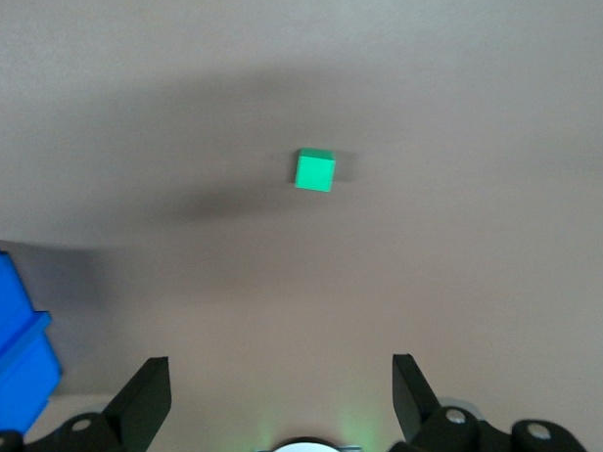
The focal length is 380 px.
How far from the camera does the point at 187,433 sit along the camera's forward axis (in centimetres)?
64.7

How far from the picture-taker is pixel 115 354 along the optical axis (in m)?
0.571

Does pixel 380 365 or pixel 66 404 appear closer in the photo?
pixel 380 365

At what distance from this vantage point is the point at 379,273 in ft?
1.599

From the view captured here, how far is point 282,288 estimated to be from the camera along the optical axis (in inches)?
19.84

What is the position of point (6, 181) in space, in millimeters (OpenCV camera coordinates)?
(-352, -53, 452)

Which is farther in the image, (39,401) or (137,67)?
(39,401)

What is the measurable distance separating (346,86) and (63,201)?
362mm

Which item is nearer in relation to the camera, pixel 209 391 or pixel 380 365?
pixel 380 365

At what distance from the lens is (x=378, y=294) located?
50.2 cm

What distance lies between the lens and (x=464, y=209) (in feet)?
1.455

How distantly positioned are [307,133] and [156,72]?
16.9 cm

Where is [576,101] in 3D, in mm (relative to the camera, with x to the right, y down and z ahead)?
(285, -130, 385)

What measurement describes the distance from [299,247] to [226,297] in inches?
5.03

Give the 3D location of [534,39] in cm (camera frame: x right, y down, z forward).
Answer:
(22.7, -18.2, 36.1)

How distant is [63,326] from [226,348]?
0.239 meters

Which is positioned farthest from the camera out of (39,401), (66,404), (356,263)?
(66,404)

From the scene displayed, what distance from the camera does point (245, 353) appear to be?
559mm

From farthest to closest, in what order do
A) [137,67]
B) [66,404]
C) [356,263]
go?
[66,404] > [356,263] > [137,67]

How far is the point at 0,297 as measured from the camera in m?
0.481

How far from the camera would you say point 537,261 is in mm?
470

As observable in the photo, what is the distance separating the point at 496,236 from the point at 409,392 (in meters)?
0.394

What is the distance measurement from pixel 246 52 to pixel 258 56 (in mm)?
13
